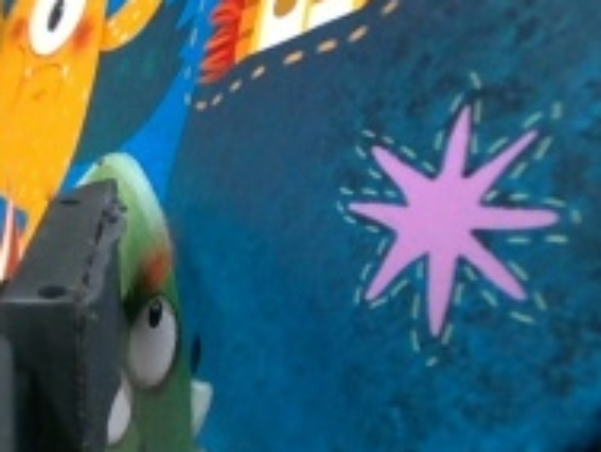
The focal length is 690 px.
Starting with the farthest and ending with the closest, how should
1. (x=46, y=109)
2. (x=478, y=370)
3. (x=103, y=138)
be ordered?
(x=46, y=109) → (x=103, y=138) → (x=478, y=370)

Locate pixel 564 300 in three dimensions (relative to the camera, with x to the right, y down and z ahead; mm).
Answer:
(25, 7, 73)

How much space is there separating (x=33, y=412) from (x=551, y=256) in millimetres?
57

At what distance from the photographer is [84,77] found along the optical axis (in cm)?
15.5

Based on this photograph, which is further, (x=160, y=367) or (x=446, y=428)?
(x=160, y=367)

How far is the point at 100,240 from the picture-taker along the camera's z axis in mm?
86

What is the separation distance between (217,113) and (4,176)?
88mm

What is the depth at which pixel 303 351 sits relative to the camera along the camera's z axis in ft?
0.26

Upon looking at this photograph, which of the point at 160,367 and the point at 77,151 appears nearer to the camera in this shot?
the point at 160,367

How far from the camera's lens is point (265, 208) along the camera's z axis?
3.42 inches

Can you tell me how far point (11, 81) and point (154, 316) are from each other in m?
0.11

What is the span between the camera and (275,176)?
0.09m

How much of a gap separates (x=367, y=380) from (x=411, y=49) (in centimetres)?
3.7

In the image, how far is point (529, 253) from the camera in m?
0.08

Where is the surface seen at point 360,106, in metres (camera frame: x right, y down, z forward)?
(0.006, -0.013, 0.079)

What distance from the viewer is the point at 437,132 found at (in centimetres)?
8.9

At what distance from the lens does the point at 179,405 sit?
9.6cm

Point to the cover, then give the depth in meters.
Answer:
(469,125), 0.087 meters
